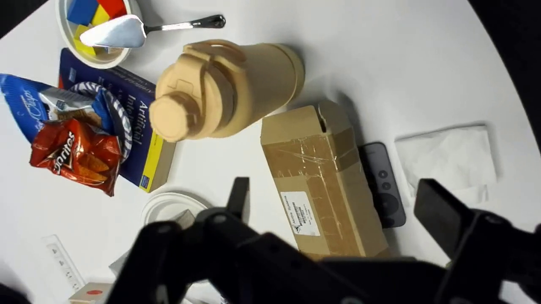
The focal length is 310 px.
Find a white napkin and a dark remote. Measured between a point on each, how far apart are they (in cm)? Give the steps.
White napkin: at (446, 155), depth ≈ 42.7 cm
Dark remote: at (372, 151), depth ≈ 45.8 cm
Difference across the image ≈ 9.1 cm
Depth difference = 45.8 − 42.7 = 3.1 cm
Straight-line distance = √(difference across the image² + depth difference²) = √(9.1² + 3.1²) = 9.6 cm
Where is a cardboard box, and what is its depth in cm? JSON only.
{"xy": [309, 145], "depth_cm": 41.5}
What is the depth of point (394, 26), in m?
0.403
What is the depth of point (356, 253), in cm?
43.4
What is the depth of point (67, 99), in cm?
50.3
